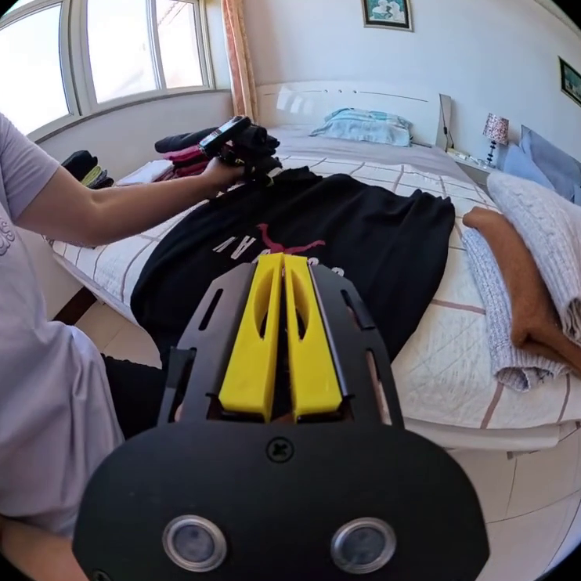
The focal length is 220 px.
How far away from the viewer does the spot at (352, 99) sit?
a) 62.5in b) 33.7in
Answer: a
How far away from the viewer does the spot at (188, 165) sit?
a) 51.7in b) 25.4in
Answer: b
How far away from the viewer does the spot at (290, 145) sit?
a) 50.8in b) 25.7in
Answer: a
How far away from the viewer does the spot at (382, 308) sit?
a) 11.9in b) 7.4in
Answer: a
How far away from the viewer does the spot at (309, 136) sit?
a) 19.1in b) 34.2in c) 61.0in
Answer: c
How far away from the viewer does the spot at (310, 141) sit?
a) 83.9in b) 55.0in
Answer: b
